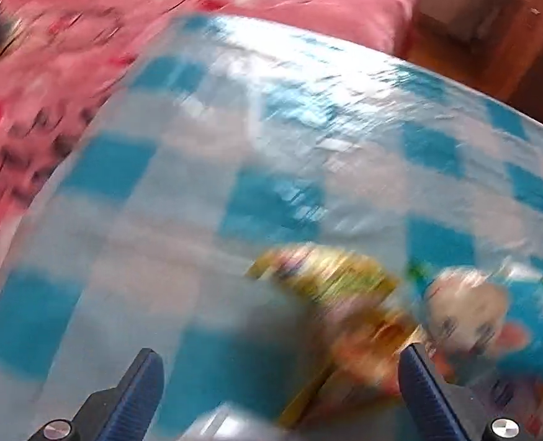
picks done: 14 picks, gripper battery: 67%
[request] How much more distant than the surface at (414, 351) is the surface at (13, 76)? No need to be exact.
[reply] Around 33 centimeters, I think.
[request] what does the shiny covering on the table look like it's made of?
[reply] It looks like glossy plastic or vinyl.
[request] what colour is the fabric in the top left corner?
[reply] It's pinkish red with some dark markings.
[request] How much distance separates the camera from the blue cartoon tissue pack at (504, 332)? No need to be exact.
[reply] Looks like 15 centimeters.
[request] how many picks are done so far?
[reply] 14 picks are done.
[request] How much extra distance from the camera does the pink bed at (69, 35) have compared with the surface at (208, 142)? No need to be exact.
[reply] by 25 centimeters
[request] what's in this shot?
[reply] A blurry view of a checked table surface with a crumpled wrapper and other colourful packaging on it, fabric behind it, and two dark gripper fingertips at the bottom.
